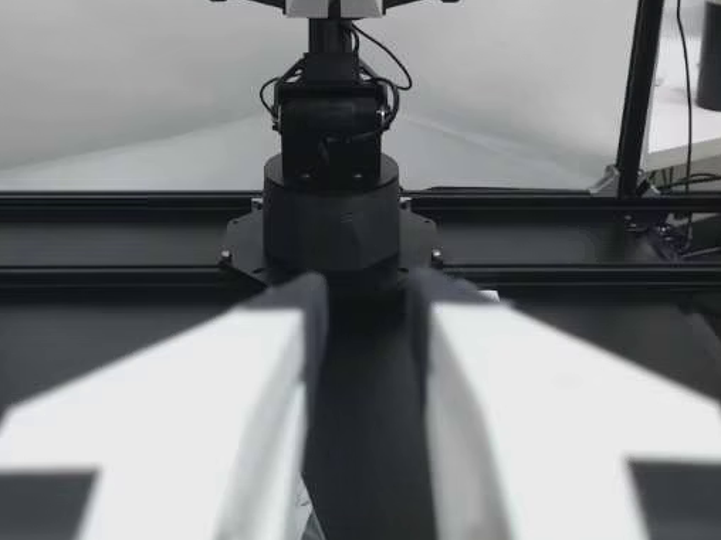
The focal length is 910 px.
- How much extra depth does the point at (547, 81) have over the point at (315, 482)?
1) 0.197m 2) 1.581m 3) 0.394m 4) 0.789m
- 3) 0.394m
- If I'm looking through this camera, how far away is the point at (620, 296)?
1) 2.513m 2) 0.753m 3) 1.376m
- 2) 0.753m
- Calculate the distance from the point at (547, 81) to the point at (714, 121).
1) 0.292m 2) 1.376m 3) 0.633m
- 1) 0.292m
- does the point at (714, 121) exceed 2m in distance from the camera
1) No 2) Yes
- 1) No
